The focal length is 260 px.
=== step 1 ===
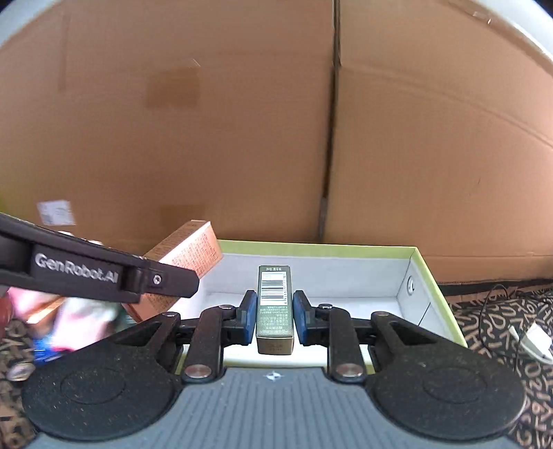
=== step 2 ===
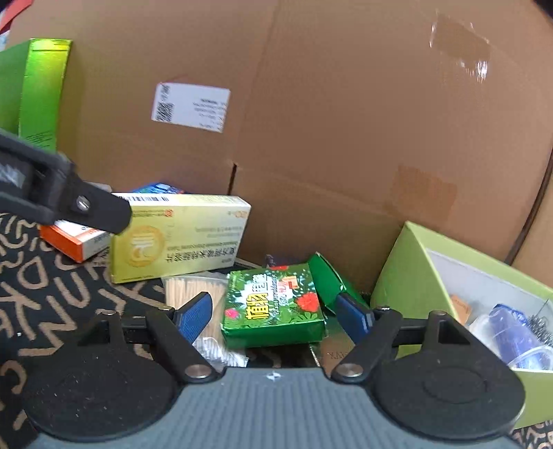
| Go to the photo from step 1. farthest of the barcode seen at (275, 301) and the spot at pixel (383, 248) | The spot at pixel (383, 248). |
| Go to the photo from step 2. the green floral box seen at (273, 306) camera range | 15.6 cm. |
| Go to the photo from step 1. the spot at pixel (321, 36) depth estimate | 20.7 cm. |
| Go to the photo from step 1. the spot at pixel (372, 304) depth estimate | 31.5 cm. |
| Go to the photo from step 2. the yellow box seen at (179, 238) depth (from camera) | 18.8 cm. |
